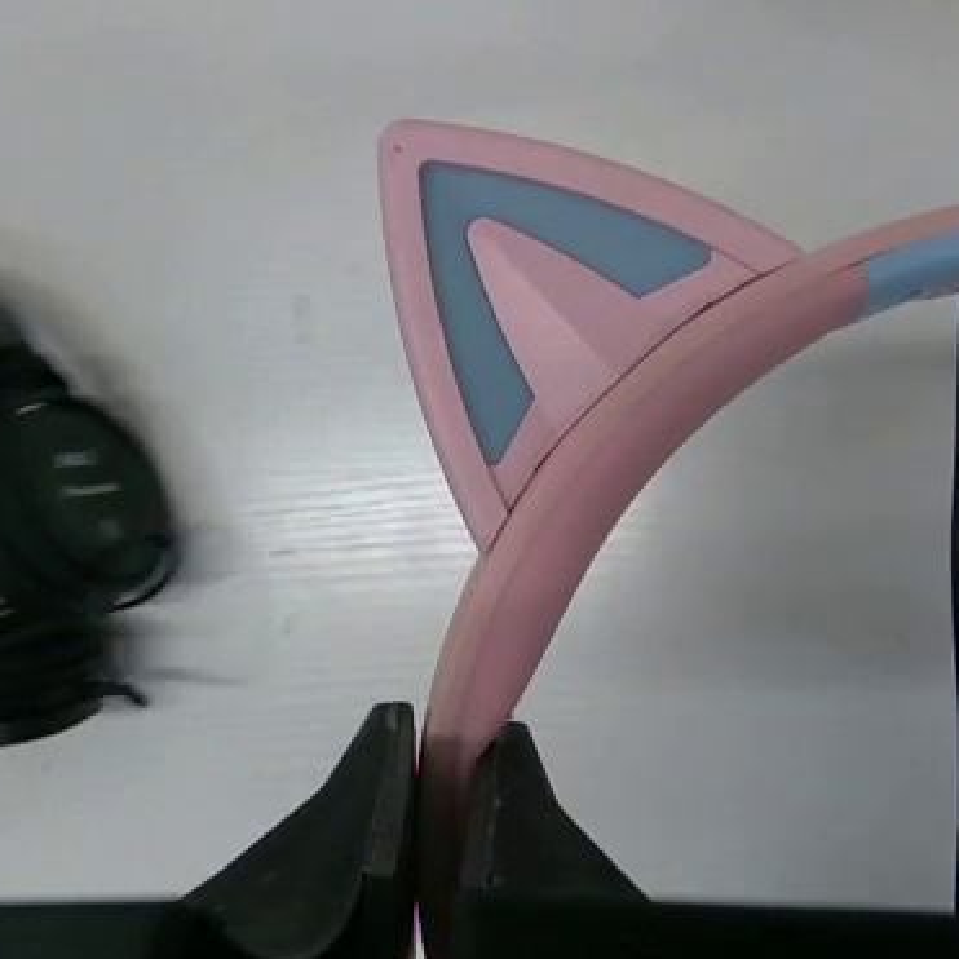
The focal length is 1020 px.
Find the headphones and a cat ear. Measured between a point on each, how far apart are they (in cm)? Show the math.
Headphones: at (58, 502), depth ≈ 30.1 cm
Cat ear: at (544, 262), depth ≈ 12.3 cm
Gap in the image plane ≈ 13.6 cm
Depth gap = 30.1 - 12.3 = 17.8 cm
Total distance = √(gap in the image plane² + depth gap²) = √(13.6² + 17.8²) = 22.4 cm
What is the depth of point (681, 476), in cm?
31.2
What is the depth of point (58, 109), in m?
0.339
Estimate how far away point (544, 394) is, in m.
0.122
